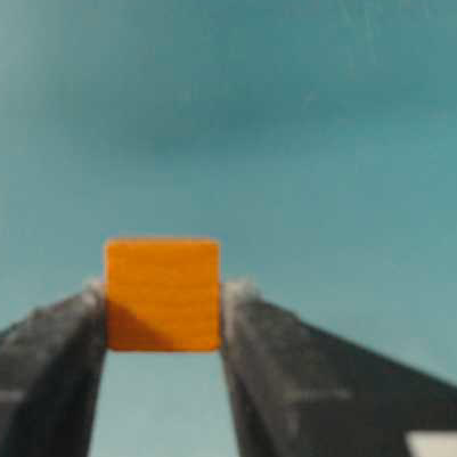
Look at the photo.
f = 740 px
40 mm: is the block located at 163,294 wider than that? Return a boolean.
false
Depth estimate for the block located at 163,294, please.
roughly 152 mm
